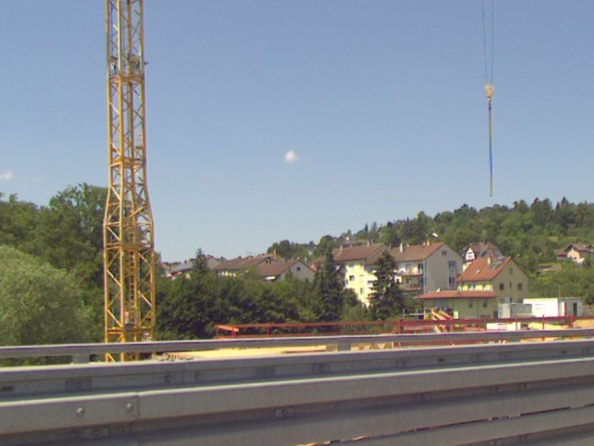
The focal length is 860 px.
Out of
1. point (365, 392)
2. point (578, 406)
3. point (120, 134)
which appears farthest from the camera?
point (120, 134)

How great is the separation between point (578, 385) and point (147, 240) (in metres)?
43.1

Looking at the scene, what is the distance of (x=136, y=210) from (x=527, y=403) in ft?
142

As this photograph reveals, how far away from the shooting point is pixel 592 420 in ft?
19.3

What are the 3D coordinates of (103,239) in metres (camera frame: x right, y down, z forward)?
(-10.69, 0.92, 47.73)

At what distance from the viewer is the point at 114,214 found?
4743cm

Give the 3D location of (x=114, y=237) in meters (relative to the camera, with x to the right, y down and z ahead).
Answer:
(-10.19, 0.79, 48.21)

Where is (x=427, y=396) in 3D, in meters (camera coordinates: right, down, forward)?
(0.75, 0.95, 4.81)

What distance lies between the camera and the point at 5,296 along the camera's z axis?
6376cm

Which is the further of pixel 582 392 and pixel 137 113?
pixel 137 113

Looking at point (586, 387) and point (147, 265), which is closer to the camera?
point (586, 387)

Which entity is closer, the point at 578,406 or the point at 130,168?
the point at 578,406

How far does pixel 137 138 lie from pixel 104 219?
4.74m

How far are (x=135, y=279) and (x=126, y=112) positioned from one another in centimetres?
888

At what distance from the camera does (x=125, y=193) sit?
4860 centimetres

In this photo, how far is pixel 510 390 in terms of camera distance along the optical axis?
5283mm

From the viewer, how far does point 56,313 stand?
6687 centimetres

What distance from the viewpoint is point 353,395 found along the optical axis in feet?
14.4

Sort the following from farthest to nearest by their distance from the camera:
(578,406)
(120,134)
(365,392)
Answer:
1. (120,134)
2. (578,406)
3. (365,392)

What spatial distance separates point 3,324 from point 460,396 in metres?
67.4

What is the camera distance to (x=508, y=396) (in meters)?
5.17

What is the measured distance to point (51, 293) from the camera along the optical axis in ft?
215

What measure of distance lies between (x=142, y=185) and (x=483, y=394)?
44008 millimetres
